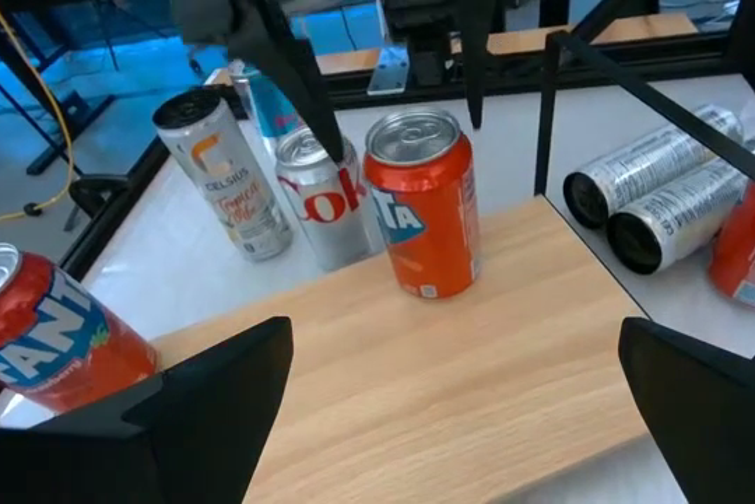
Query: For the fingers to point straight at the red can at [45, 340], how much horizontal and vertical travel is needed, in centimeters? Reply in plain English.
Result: In the wrist camera view, aligning the jaws with the red can at [45, 340] takes a move of 21cm left and 7cm down.
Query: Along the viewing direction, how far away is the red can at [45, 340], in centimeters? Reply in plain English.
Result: The range from the camera to the red can at [45, 340] is 25cm.
